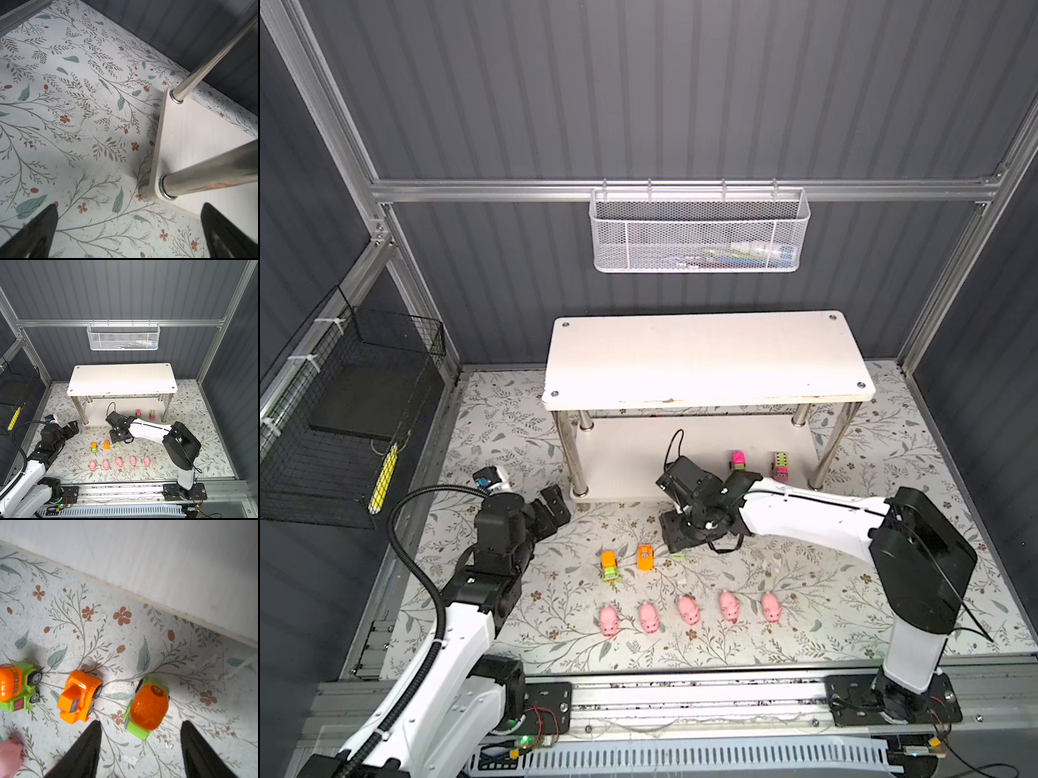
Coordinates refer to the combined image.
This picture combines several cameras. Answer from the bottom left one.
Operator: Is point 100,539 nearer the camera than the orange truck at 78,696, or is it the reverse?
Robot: Pretty sure it's point 100,539.
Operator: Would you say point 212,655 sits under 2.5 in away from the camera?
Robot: No
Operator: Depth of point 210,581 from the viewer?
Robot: The camera is 5.8 cm from point 210,581.
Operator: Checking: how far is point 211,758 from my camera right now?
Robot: 6.0 cm from the camera.
